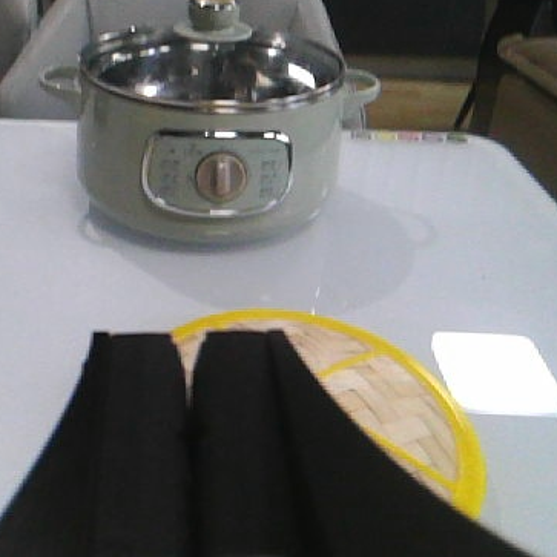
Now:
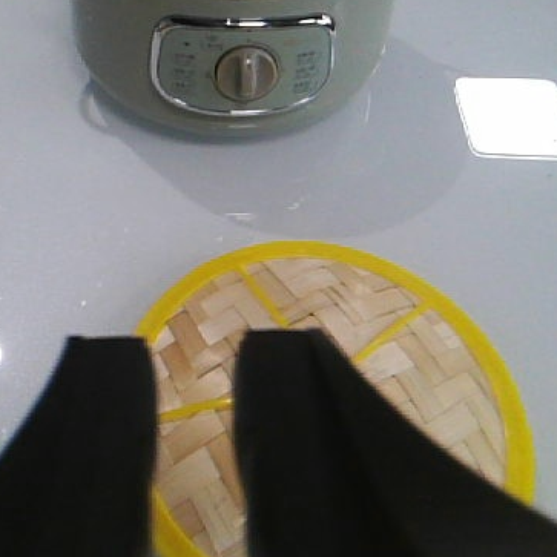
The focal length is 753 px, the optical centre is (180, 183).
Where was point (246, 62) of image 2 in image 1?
[220, 165]
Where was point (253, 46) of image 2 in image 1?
[226, 152]
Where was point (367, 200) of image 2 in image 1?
[328, 293]
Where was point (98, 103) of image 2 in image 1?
[95, 226]
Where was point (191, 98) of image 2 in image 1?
[175, 199]
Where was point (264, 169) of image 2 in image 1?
[238, 271]
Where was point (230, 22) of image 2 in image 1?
[207, 133]
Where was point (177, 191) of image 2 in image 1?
[162, 285]
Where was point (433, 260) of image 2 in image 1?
[388, 334]
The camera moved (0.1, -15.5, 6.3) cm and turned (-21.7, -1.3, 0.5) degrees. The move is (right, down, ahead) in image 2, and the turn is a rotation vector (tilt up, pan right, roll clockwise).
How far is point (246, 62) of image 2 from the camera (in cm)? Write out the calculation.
Match in image 1: (220, 165)
Lens distortion: small
Without the rotation = (220, 165) rotated by (21.7, 1.3, -0.5) degrees = (240, -138)
Disparity in y = -138 - 62 = -200 px
Pixels from centre = -138 - 183 = -321 px
Depth = (focal length * move down - pixels from centre * move ahead) / disparity = (753 * (-15.5) - (-321) * 6.3) / (-200) = (-11671.5 - (-2022.3)) / (-200) = -9649.2 / (-200) = 48.2 cm
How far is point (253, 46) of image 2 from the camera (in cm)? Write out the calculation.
Match in image 1: (226, 152)
Lens distortion: small
Without the rotation = (226, 152) rotated by (21.7, 1.3, -0.5) degrees = (247, -154)
Disparity in y = -154 - 46 = -200 px
Pixels from centre = -154 - 183 = -337 px
Depth = (focal length * move down - pixels from centre * move ahead) / disparity = (753 * (-15.5) - (-337) * 6.3) / (-200) = (-11671.5 - (-2123.1)) / (-200) = -9548.4 / (-200) = 47.7 cm
